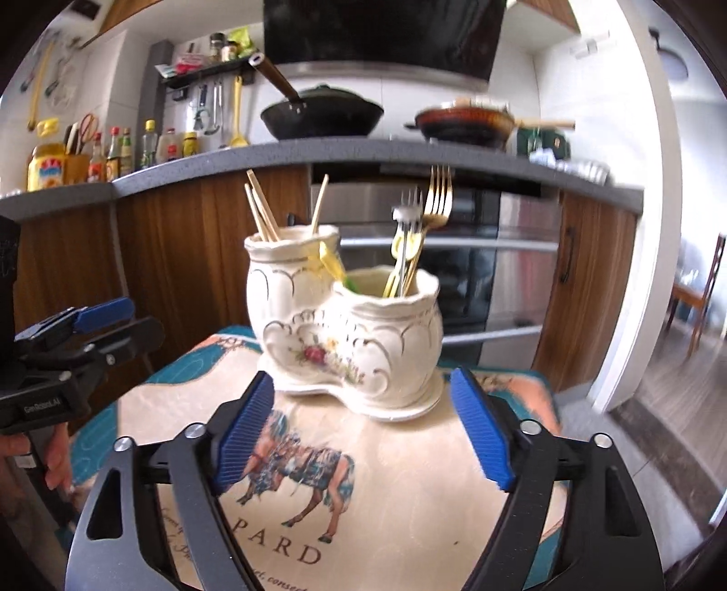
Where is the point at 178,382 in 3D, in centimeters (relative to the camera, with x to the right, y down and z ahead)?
(-21.0, 9.3, 25.7)

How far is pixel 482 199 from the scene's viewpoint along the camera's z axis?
51.3 centimetres

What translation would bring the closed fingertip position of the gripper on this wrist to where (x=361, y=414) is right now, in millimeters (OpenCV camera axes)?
(-3, 65, 106)

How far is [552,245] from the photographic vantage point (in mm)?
515

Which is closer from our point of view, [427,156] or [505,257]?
[427,156]

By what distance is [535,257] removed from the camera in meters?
0.571

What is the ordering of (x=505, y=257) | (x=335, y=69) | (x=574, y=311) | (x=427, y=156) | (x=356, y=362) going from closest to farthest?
(x=356, y=362), (x=427, y=156), (x=505, y=257), (x=574, y=311), (x=335, y=69)

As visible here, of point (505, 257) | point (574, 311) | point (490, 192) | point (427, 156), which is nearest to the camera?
point (427, 156)

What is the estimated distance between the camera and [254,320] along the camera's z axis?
22.4 centimetres

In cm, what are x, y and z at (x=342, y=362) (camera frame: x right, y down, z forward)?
(-1.6, 4.6, 20.5)

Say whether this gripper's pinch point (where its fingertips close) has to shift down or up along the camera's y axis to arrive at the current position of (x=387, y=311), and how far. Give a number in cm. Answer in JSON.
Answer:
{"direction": "up", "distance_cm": 2.9}

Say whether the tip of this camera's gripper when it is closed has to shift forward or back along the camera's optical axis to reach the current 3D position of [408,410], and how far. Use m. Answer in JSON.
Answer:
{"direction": "forward", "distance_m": 0.081}

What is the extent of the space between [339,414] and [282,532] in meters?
0.122

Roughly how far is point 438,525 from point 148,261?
26.05 inches

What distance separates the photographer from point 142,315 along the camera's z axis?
1.686ft

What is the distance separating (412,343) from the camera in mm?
189

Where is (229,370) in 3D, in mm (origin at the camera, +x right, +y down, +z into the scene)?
(-153, 81, 288)

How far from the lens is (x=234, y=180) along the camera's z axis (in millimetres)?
446

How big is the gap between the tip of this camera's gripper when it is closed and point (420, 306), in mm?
76

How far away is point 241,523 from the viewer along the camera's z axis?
127 millimetres

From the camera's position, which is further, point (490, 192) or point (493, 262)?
point (493, 262)

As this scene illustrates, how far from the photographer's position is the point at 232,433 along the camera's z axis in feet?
0.227

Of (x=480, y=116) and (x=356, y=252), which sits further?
(x=480, y=116)

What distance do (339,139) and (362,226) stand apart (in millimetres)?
168

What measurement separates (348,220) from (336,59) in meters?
0.770

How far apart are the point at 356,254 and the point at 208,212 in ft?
0.993

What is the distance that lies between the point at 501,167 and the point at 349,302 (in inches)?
18.69
